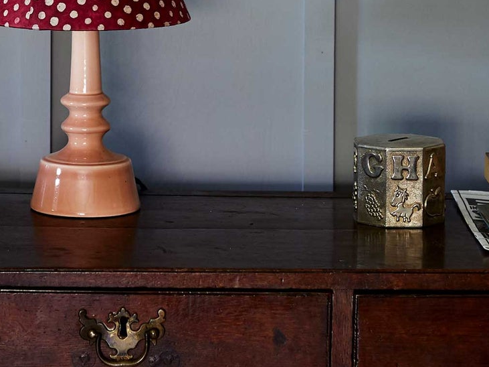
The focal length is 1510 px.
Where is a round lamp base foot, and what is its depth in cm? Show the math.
Position in the image: (85, 188)
Endpoints: (35, 188), (136, 188)
Span in the image = 136 - 35 = 101 px
Real span ≈ 10.8 cm
Distance from the camera = focal length · real span / span in the image = 1510 · 10.8 / 101 = 161.5 cm
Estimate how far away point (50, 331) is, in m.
1.461
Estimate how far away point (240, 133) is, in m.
1.815
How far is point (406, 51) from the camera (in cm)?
181.3
